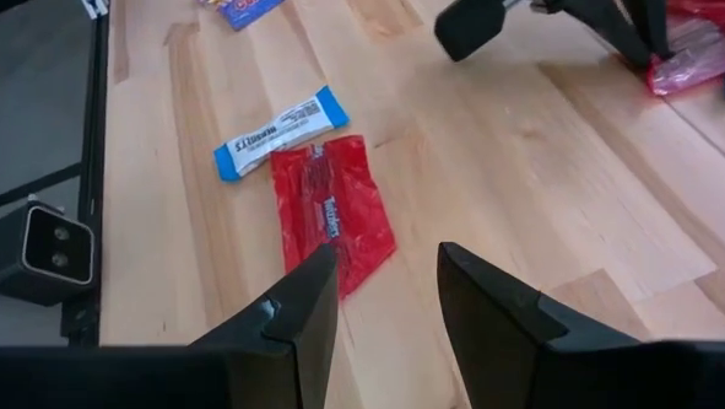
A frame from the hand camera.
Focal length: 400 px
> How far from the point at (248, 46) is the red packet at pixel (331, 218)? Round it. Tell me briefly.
It comes to 0.20 m.
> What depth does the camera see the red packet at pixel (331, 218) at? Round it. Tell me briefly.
Close to 0.23 m.
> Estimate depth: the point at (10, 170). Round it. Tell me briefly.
I'd say 1.72 m.
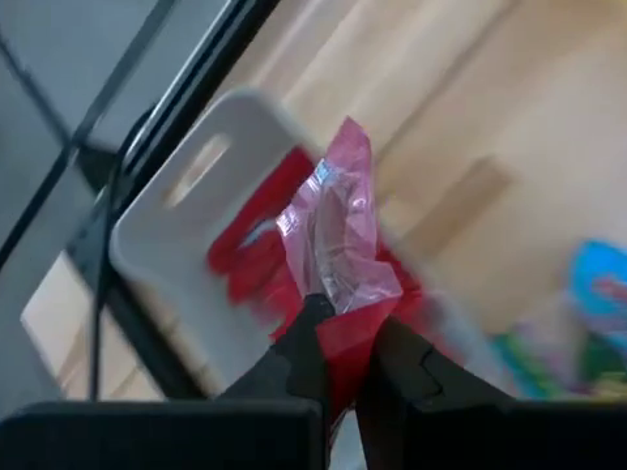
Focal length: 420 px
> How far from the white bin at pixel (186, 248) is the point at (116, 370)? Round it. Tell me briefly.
It comes to 0.15 m.
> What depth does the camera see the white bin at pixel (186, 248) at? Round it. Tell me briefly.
Close to 0.29 m.
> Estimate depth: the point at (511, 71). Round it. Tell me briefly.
I'd say 0.24 m.
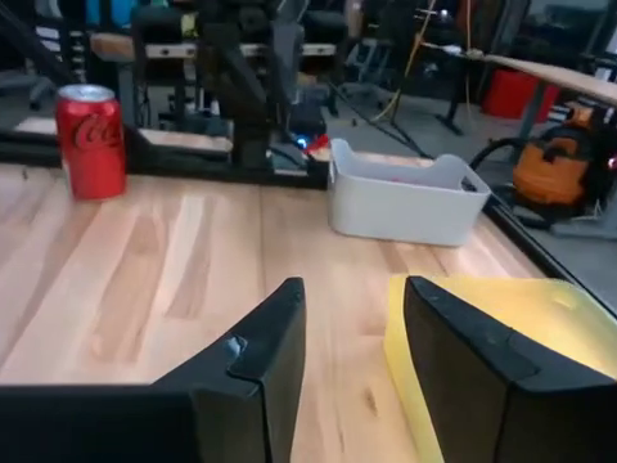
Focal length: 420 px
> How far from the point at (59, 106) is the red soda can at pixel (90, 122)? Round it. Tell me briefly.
It comes to 0.04 m.
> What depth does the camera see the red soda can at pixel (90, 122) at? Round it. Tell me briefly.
Close to 0.45 m.
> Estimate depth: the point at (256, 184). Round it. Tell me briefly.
I'd say 0.61 m.
